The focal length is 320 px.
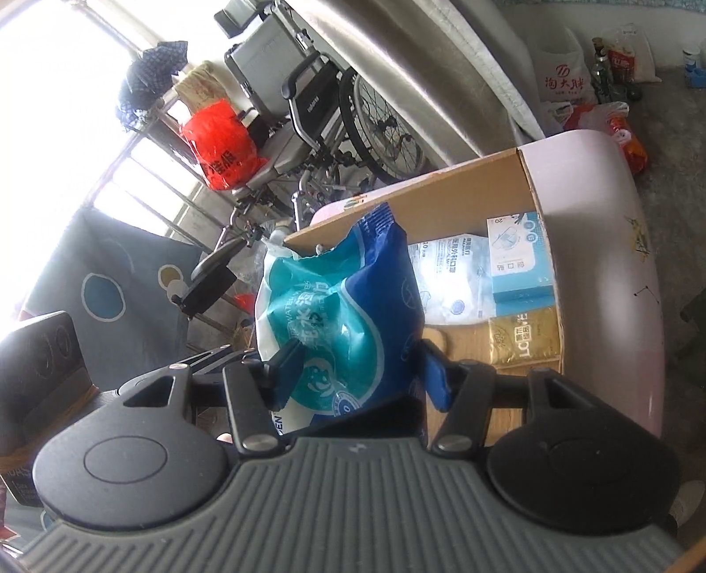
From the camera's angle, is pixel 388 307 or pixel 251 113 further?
pixel 251 113

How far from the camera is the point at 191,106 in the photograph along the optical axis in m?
1.48

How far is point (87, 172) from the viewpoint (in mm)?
1184

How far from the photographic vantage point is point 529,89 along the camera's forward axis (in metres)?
0.64

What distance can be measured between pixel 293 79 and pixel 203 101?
96.8 centimetres

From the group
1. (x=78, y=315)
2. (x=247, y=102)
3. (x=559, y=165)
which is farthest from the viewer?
(x=247, y=102)

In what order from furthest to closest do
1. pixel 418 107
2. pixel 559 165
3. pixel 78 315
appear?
pixel 78 315, pixel 418 107, pixel 559 165

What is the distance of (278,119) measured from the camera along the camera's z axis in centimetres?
137.5

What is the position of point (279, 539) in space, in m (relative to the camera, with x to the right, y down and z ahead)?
(-0.011, 0.039, 0.035)

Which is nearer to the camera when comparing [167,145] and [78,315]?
[78,315]

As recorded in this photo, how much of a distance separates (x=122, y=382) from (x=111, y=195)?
0.86 metres

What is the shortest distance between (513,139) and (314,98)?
2.152ft

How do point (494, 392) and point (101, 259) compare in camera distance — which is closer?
point (494, 392)

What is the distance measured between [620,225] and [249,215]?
1283 mm

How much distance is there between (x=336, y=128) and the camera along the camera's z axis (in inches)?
43.26

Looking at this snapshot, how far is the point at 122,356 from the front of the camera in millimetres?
1122

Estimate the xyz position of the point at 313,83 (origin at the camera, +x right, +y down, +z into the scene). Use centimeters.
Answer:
(-14.9, -64.3, 101.2)

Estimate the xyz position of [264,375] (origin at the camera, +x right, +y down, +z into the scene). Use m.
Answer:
(-0.029, 0.034, 0.099)

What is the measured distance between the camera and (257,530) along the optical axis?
36mm

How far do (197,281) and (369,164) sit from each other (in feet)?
2.28

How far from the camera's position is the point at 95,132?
1.22m

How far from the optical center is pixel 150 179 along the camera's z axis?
1.39m

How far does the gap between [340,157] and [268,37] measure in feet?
2.17
